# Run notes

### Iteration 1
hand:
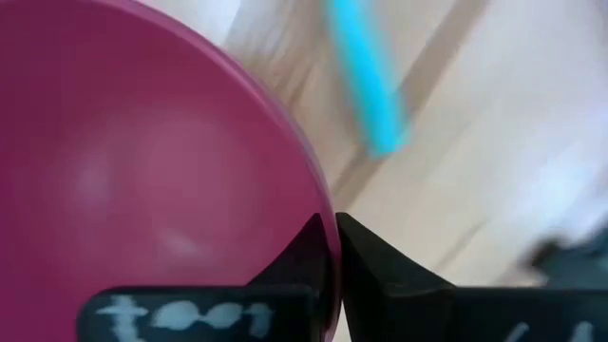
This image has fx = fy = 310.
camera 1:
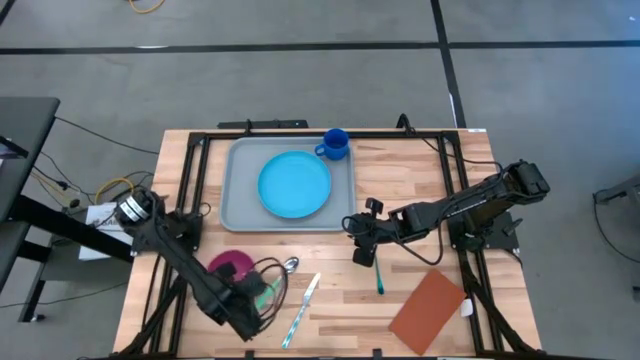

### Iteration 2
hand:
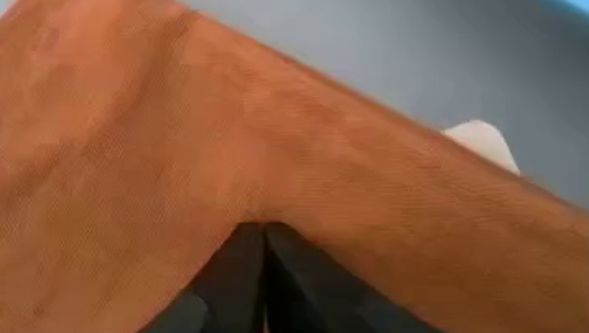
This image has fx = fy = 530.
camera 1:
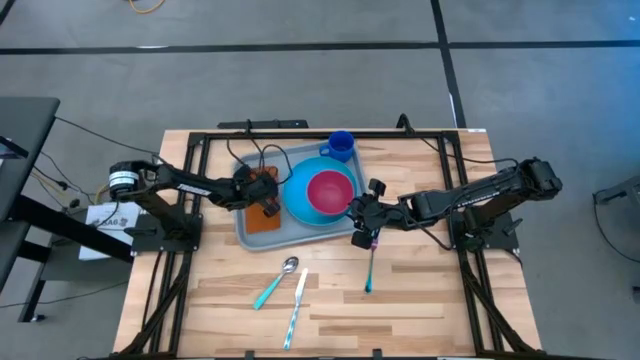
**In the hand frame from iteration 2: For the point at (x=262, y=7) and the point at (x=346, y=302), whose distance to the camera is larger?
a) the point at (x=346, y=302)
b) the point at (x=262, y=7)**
b

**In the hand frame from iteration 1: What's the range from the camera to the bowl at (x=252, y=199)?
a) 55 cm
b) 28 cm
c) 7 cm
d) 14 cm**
d

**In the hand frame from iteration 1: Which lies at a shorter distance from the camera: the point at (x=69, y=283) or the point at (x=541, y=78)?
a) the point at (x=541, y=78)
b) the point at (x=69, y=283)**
b

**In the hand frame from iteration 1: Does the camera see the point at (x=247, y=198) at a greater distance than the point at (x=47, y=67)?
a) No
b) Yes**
b

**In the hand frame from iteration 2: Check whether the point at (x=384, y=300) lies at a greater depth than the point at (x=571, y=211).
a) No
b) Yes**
a

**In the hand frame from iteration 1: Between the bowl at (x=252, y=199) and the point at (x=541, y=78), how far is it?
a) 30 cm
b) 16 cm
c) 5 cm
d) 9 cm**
b

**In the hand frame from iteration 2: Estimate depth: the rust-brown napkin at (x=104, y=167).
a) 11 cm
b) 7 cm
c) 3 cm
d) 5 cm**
a

